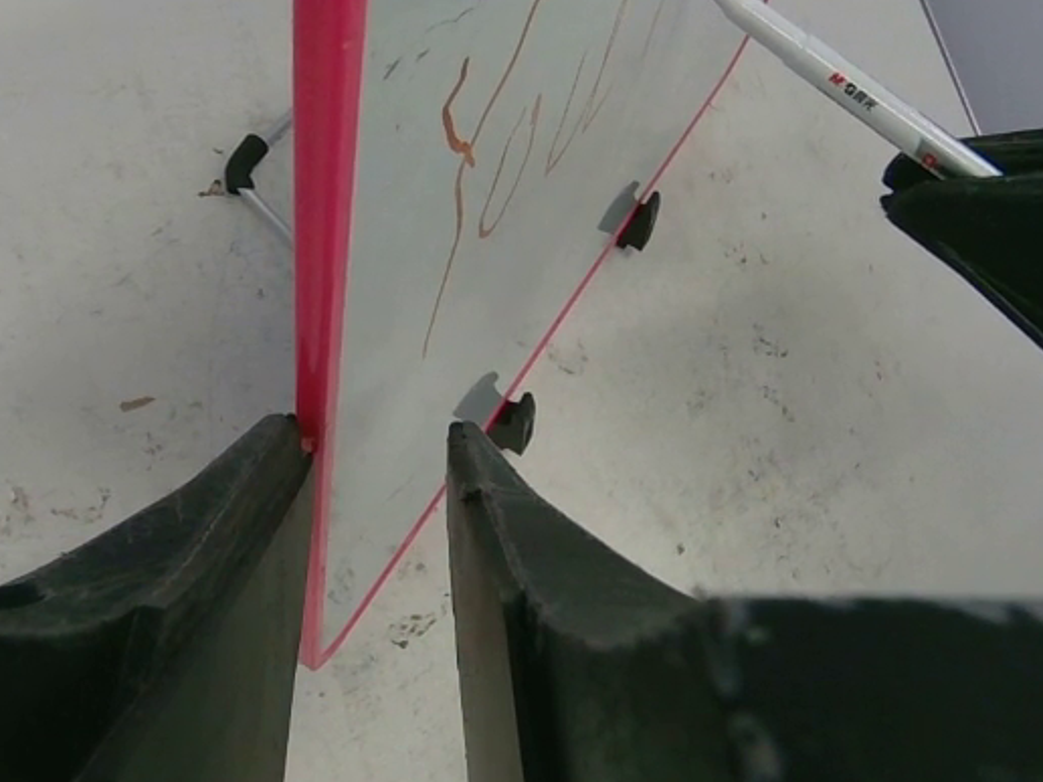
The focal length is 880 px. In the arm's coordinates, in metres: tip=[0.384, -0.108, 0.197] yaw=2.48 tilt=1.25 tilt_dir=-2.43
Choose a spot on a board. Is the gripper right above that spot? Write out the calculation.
Board: at (506, 77)
Spot straight below the gripper: (117, 525)
Offset right in the image ~ 0.008 m
Offset up in the image ~ 0.057 m
Image right, in the arm's axes = (cos(yaw), sin(yaw)) = (cos(2.48), sin(2.48)) = (-0.789, 0.614)
Image up, in the arm's axes = (-sin(yaw), cos(yaw)) = (-0.614, -0.789)
Move = offset right * image right + offset up * image up = 0.008 * (-0.789, 0.614) + 0.057 * (-0.614, -0.789) = (-0.041, -0.040) m
New position = tip + move = (0.384, -0.108) + (-0.041, -0.040) = (0.343, -0.148) m
Length of the move = sqrt((-0.041)**2 + (-0.040)**2) = 0.057 m
Lined up (within 0.02 m)? 0.057 >= 0.02, so no
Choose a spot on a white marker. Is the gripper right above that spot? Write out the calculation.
White marker: at (809, 57)
Spot straight below the gripper: (117, 525)
Offset right in the image ~ 0.126 m
Offset up in the image ~ 0.116 m
Image right, in the arm's axes = (cos(yaw), sin(yaw)) = (cos(2.48), sin(2.48)) = (-0.789, 0.614)
Image up, in the arm's axes = (-sin(yaw), cos(yaw)) = (-0.614, -0.789)
Move = offset right * image right + offset up * image up = 0.126 * (-0.789, 0.614) + 0.116 * (-0.614, -0.789) = (-0.171, -0.014) m
New position = tip + move = (0.384, -0.108) + (-0.171, -0.014) = (0.213, -0.122) m
Length of the move = sqrt((-0.171)**2 + (-0.014)**2) = 0.172 m
Lined up (within 0.02 m)? 0.172 >= 0.02, so no
